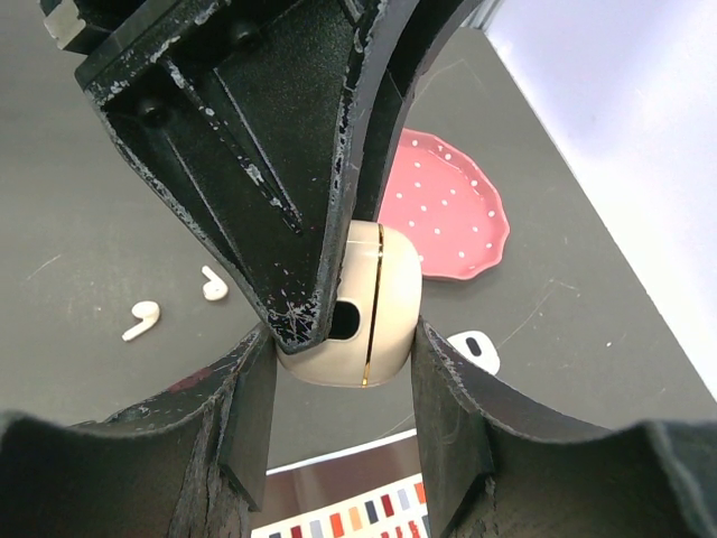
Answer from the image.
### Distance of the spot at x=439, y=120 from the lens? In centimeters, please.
around 57.6 cm

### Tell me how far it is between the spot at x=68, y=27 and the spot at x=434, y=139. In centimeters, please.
around 46.0 cm

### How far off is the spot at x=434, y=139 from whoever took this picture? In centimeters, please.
around 51.2 cm

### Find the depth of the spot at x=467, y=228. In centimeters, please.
around 47.8 cm

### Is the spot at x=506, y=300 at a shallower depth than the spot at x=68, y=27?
no

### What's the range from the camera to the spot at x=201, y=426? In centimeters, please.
around 6.9 cm

